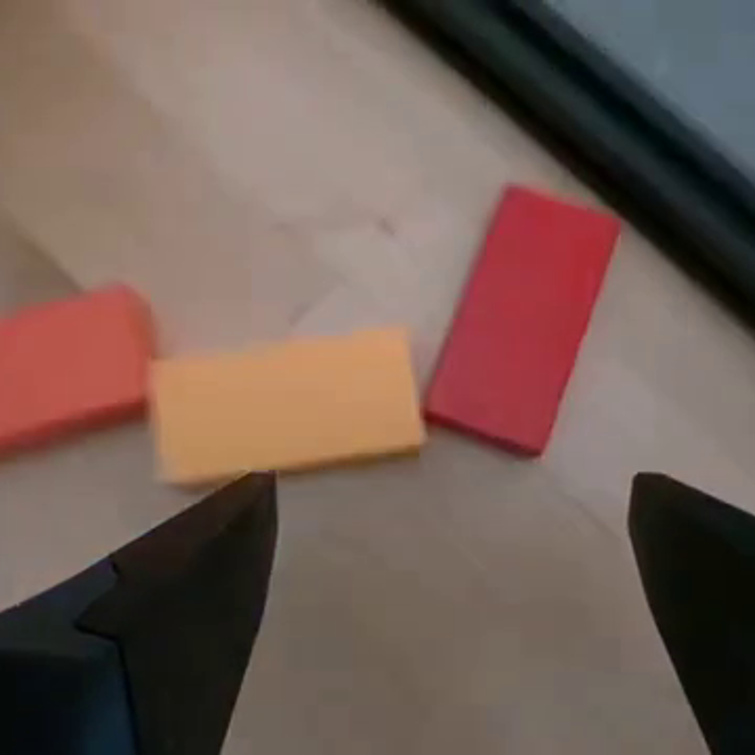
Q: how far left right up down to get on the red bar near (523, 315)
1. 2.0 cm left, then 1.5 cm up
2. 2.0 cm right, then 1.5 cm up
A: 2
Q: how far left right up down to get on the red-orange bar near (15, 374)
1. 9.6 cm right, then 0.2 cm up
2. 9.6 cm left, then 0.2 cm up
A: 2
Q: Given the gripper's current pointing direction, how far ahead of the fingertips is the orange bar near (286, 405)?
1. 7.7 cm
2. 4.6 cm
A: 2
